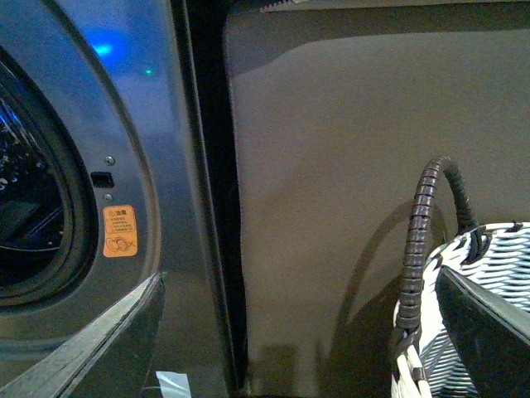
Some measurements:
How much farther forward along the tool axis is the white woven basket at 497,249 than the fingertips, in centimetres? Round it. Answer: 16cm in the pointing direction.
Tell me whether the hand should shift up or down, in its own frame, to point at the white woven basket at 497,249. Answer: Move down.
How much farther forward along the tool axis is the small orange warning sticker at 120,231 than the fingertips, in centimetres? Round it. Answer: 19cm in the pointing direction.
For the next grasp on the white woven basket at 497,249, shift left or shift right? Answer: Hmm, right.
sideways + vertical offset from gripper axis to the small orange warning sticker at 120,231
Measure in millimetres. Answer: You'd move 152mm to the left and 117mm down.
